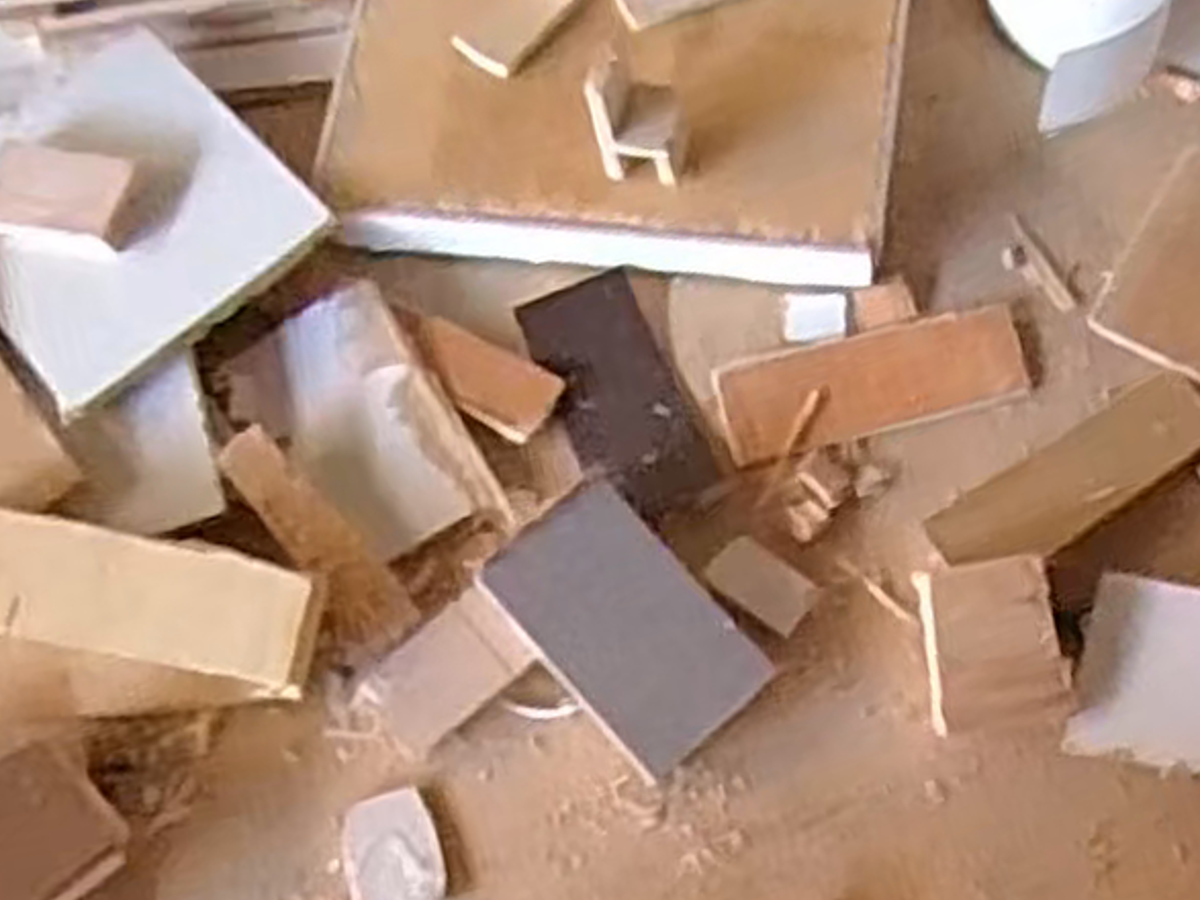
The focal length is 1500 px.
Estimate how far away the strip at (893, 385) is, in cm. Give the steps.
Edges: (720, 420), (1023, 340)
True size ≈ 9.5 cm
Apparent size = sqrt((1023 - 720)^2 + (420 - 340)^2) = 313 px
Distance from the camera = focal length * true size / apparent size = 1500 * 9.5 / 313 = 45.5 cm
